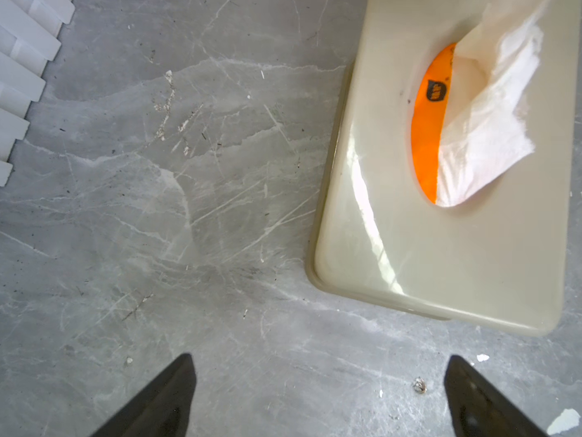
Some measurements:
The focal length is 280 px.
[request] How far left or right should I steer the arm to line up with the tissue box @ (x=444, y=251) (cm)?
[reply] It's 6.2 cm right.
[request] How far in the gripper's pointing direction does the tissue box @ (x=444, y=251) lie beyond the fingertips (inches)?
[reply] Still 2.0 in.
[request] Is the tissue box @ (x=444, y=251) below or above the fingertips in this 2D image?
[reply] In the 2D image, the tissue box @ (x=444, y=251) is above the fingertips.
